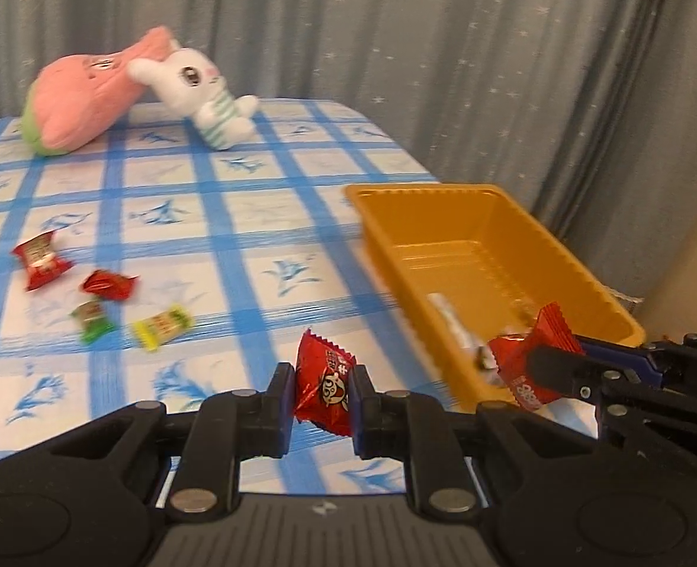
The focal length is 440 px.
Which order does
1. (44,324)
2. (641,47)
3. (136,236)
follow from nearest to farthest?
1. (44,324)
2. (136,236)
3. (641,47)

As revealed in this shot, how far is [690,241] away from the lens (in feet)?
3.979

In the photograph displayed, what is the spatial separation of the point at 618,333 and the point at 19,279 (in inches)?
22.28

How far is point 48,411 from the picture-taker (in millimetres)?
252

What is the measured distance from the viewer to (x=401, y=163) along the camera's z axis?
0.654 m

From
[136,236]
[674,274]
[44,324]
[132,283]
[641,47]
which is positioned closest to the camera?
[44,324]

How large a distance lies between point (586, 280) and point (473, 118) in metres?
0.853

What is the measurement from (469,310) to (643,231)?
1034 mm

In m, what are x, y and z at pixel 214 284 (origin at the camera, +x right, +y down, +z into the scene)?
(-0.121, 0.001, 0.389)

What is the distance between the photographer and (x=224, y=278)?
39.7 centimetres

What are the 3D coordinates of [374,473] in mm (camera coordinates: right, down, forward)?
(19, 129, 282)

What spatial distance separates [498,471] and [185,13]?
0.794 m

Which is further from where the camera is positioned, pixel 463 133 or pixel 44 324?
pixel 463 133

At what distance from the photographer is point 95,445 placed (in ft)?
0.251

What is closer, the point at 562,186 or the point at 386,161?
the point at 386,161

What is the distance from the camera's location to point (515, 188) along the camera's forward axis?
4.027ft

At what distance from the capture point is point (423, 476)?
0.069 metres

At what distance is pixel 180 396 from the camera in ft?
0.968

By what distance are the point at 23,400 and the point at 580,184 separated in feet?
5.134

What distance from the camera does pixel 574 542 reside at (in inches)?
1.91

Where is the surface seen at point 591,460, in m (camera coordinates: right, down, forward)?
(0.044, 0.032, 0.067)

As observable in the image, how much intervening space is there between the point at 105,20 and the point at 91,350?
0.697 meters

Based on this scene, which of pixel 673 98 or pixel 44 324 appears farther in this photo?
pixel 673 98
